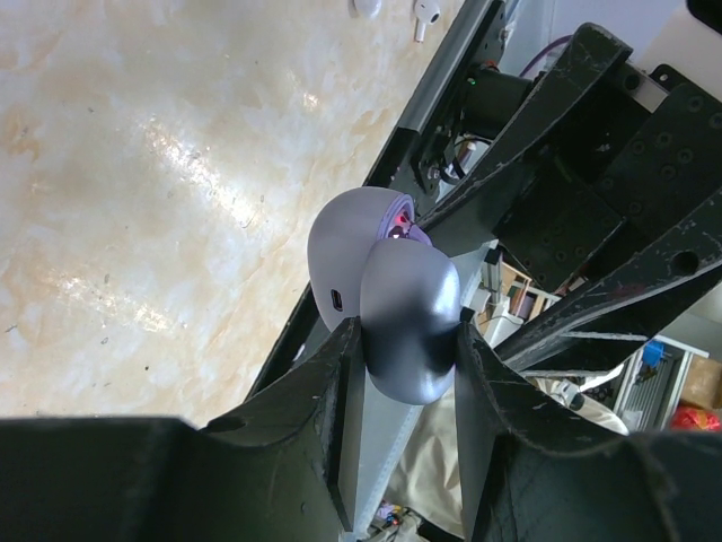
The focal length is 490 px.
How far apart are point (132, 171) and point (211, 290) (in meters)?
0.083

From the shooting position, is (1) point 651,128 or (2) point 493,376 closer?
(2) point 493,376

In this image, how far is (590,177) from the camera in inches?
7.78

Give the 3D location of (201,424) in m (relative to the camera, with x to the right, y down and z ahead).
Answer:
(-0.093, 0.090, 0.296)

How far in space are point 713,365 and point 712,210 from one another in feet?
14.030

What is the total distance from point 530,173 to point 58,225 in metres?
0.177

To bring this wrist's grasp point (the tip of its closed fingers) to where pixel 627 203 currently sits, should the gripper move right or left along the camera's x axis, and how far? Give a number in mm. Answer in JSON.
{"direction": "right", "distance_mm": 92}

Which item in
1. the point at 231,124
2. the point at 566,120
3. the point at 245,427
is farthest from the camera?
the point at 231,124

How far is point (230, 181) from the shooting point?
0.242 meters

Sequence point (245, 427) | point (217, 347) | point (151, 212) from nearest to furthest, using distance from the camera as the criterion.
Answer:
1. point (245, 427)
2. point (151, 212)
3. point (217, 347)

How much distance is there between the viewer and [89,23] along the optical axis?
6.28 inches

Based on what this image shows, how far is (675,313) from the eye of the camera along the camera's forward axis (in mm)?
168

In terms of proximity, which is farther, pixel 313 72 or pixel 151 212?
pixel 313 72

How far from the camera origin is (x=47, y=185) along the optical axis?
167 millimetres

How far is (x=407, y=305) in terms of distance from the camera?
12.1 centimetres

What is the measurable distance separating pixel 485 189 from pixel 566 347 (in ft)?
0.227

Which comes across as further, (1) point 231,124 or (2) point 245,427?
(1) point 231,124

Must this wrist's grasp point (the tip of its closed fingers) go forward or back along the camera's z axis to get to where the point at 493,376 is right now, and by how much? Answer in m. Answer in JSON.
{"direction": "back", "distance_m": 0.053}

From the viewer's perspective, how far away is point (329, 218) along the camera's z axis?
0.458 ft

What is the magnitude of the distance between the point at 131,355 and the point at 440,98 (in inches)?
12.76

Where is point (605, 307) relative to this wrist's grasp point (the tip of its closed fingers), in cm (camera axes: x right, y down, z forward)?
(6.6, -0.7, 0.5)

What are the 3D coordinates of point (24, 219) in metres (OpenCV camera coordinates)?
(-0.107, -0.016, 0.165)

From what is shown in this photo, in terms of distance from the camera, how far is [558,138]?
0.627 feet

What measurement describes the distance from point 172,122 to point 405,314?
5.30 inches

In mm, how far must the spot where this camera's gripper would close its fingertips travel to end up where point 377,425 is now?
523

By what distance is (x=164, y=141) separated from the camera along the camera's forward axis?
0.200 metres

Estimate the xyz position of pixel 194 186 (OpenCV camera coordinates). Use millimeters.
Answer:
(-73, -37, 223)
